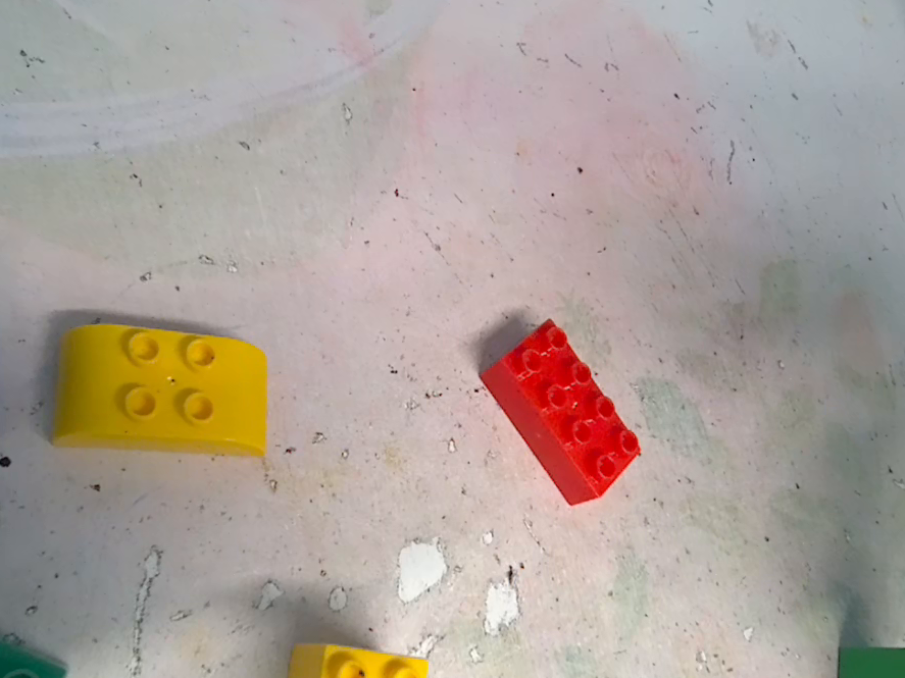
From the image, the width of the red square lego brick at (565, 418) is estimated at 3 cm.
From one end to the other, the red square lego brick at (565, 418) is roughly 6 cm.
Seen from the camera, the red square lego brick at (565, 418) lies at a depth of 27 cm.
